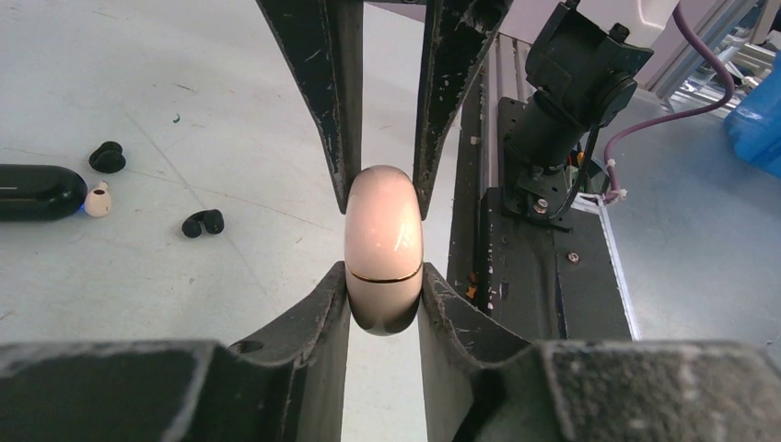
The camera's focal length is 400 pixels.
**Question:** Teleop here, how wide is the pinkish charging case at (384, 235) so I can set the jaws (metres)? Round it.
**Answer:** 0.02m

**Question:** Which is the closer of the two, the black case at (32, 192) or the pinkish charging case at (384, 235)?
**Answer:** the pinkish charging case

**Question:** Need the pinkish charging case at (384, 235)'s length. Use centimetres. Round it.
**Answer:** 5cm

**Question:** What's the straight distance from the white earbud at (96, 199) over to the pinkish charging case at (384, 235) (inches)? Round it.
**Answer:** 9in

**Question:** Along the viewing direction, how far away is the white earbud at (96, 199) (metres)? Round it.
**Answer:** 0.25m

